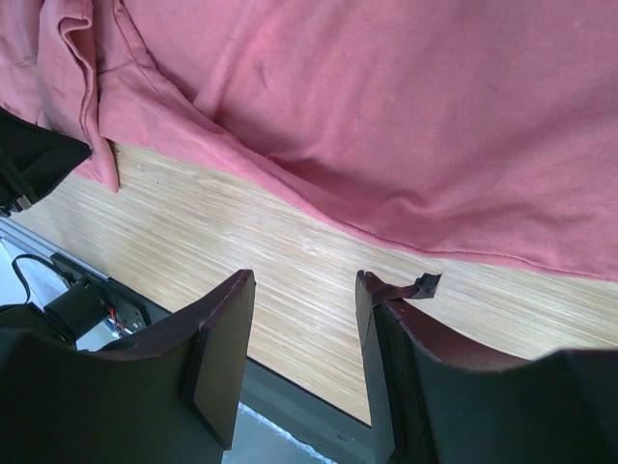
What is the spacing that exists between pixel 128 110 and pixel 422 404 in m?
0.28

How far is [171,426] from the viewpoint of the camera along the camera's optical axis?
6.6 centimetres

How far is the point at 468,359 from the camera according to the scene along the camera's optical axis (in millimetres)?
68

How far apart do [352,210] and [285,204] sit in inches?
2.47

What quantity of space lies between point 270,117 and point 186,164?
0.10m

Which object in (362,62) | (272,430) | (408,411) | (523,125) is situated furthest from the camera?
(272,430)

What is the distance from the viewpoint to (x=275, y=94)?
8.29 inches

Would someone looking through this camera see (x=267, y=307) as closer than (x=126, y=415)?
No

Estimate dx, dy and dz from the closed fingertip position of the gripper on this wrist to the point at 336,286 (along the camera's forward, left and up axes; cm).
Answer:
(12.4, -2.2, -2.2)

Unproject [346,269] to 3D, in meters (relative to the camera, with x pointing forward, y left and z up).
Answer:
(0.259, -0.024, -0.026)

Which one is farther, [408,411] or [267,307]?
[267,307]

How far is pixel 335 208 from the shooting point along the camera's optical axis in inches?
8.08

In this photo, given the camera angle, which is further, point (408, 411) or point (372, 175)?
point (372, 175)

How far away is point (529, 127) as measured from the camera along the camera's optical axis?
15.5cm

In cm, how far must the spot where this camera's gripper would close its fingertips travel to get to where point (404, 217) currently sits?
8.4

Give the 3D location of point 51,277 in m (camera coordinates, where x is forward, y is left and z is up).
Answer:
(0.622, 0.430, -0.077)

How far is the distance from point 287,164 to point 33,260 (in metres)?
0.61

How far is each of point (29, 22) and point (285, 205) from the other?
0.23 metres

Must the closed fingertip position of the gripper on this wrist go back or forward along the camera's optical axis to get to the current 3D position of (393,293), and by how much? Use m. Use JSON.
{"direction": "back", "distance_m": 0.032}

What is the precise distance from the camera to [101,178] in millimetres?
354

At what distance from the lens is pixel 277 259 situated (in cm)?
29.2

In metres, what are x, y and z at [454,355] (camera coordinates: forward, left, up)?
(0.072, -0.027, -0.024)

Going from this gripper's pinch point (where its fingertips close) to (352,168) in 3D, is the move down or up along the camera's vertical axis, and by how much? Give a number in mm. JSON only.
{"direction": "up", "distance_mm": 53}

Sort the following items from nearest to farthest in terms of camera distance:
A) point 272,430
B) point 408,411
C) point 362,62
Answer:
point 408,411, point 362,62, point 272,430

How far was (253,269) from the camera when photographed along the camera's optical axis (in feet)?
1.04

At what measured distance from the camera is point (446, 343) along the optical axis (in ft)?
0.26

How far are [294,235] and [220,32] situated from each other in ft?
0.44
